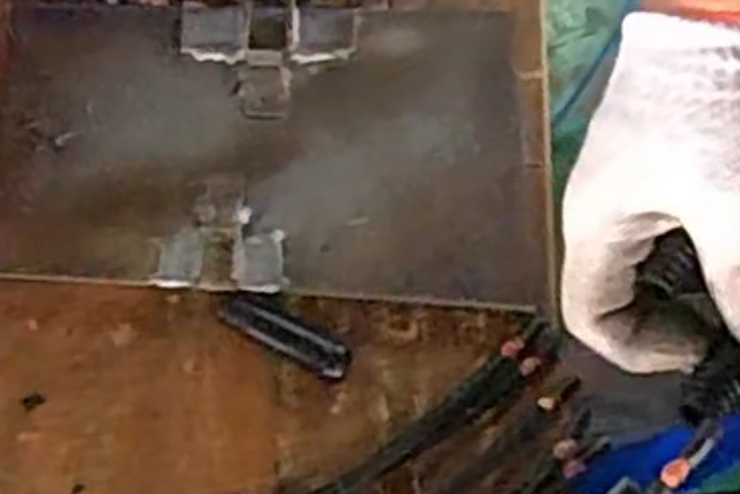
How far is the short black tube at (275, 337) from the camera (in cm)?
58.3
